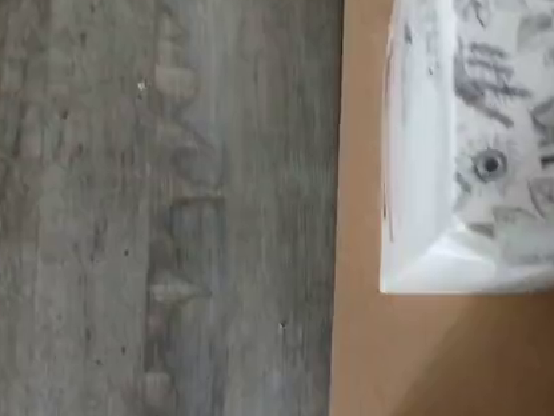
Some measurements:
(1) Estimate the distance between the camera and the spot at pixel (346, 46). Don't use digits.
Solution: Fourteen inches.
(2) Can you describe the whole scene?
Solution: The left side shows a weathered grey wood-grain surface with a few small specks on it. On the right is a flat tan surface holding a white, raised-edge object with grey patterns inside, which is cut off by the edge of the photo.
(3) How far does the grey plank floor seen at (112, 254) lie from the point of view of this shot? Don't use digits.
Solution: Sixteen inches.
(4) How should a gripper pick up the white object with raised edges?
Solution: Grip its rim gently and keep it level.
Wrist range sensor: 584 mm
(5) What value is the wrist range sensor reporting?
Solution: The wrist range sensor is reporting 584 mm.
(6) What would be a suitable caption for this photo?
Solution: A white tray with grey markings rests on a tan surface beside grey wood-grain planks.
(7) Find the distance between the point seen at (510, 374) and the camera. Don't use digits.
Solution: Thirteen inches.
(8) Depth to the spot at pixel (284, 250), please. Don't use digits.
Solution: Sixteen inches.
